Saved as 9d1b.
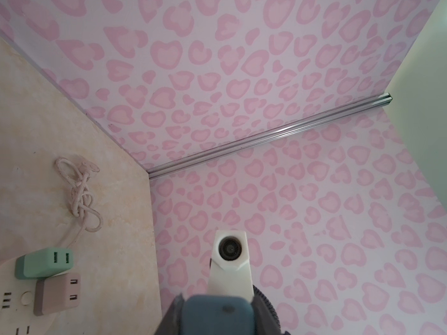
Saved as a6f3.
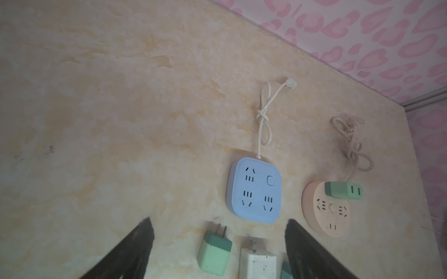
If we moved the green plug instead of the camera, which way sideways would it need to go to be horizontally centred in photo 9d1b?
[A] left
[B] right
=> B
